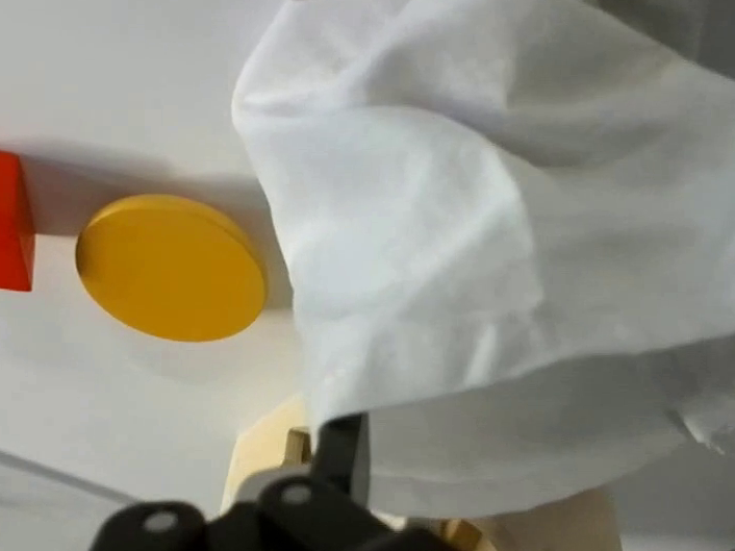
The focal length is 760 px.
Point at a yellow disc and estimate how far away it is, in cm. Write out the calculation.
Pixel: (171, 269)
Endpoints: (76, 247), (265, 287)
Size in the image = √((265 - 76)² + (287 - 247)²) = 193 px
Actual size ≈ 7.0 cm
Distance from the camera = focal length · actual size / size in the image = 760 · 7.0 / 193 = 27.6 cm
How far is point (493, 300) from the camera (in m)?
0.15
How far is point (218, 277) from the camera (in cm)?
29.5
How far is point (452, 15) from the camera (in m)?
0.17
